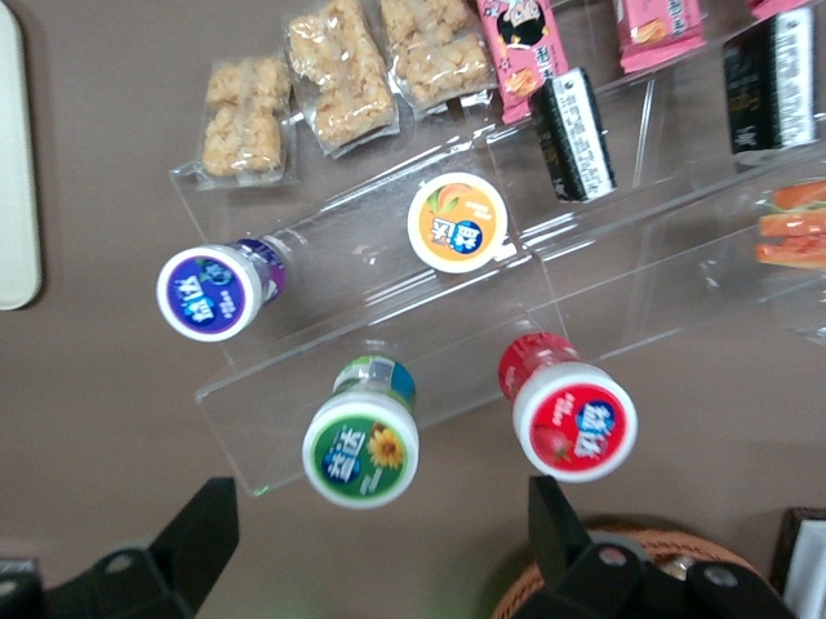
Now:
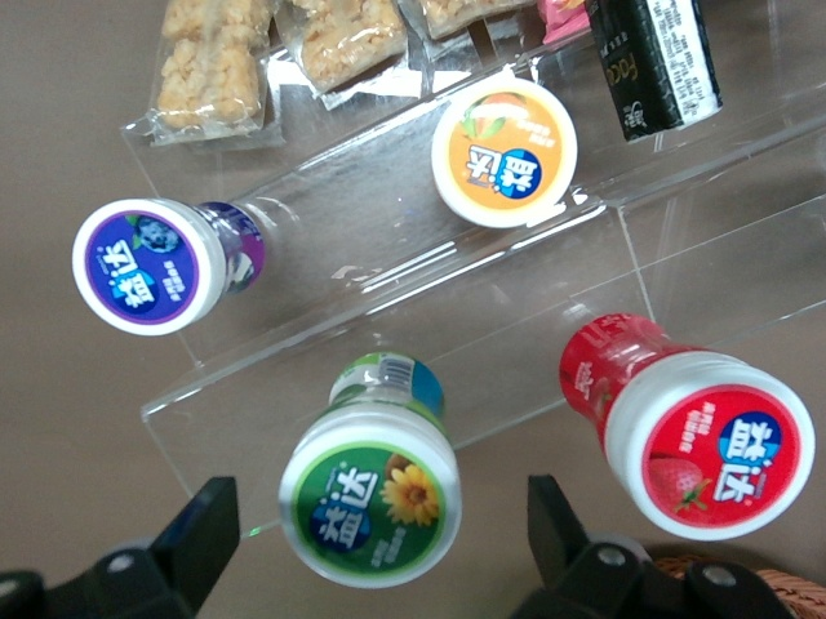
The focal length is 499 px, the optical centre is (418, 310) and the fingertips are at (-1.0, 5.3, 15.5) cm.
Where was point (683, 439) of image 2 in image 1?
[554, 416]
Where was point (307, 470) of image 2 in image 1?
[321, 431]
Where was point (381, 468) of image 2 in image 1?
[368, 430]
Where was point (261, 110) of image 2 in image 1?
[282, 162]
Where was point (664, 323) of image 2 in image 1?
[573, 338]
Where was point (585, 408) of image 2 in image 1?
[510, 397]
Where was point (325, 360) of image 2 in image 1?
[331, 360]
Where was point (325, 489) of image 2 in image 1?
[332, 443]
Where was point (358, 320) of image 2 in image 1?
[354, 332]
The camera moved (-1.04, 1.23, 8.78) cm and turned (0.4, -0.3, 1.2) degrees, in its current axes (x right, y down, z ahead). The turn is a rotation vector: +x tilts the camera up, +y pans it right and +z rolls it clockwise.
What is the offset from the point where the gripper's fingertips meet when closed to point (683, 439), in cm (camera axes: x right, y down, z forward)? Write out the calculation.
In image 1: (554, 416)
Lens distortion: small
Without the rotation = (554, 416) rotated by (-0.4, 0.3, -1.2) degrees = (559, 417)
Shift in x = 559 - 683 = -124 px
Pixels from centre = 559 - 418 = 141 px
Depth = (focal length * move right - pixels from centre * move ahead) / shift = (499 * (-1.04) - 141 * 8.78) / (-124) = (-518.96 - 1237.98) / (-124) = -1756.94 / (-124) = 14.2 cm
Right of the camera = (x - centre x) * depth / focal length = (683 - 418) * 14.2 / 499 = 7.5 cm
Down from the camera = (y - centre y) * depth / focal length = (439 - 310) * 14.2 / 499 = 3.7 cm
Offset = (right, down, depth) - fingertips = (7.5, 3.7, 14.2) - (-1.0, 5.3, 15.5) = (8.5, -1.6, -1.3) cm
Between the fingers? no
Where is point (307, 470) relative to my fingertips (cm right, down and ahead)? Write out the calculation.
In image 1: (321, 431)
Lens distortion: small
Without the rotation = (321, 431) rotated by (-0.4, 0.3, -1.2) degrees = (326, 437)
Shift in y = 437 - 470 = -33 px
Pixels from centre = 437 - 310 = 127 px
Depth = (focal length * move down - pixels from centre * move ahead) / shift = (499 * 1.23 - 127 * 8.78) / (-33) = (613.77 - 1115.06) / (-33) = -501.29 / (-33) = 15.2 cm
Right of the camera = (x - centre x) * depth / focal length = (307 - 418) * 15.2 / 499 = -3.4 cm
Down from the camera = (y - centre y) * depth / focal length = (470 - 310) * 15.2 / 499 = 4.9 cm
Offset = (right, down, depth) - fingertips = (-3.4, 4.9, 15.2) - (-1.0, 5.3, 15.5) = (-2.4, -0.4, -0.3) cm
Between the fingers? maybe
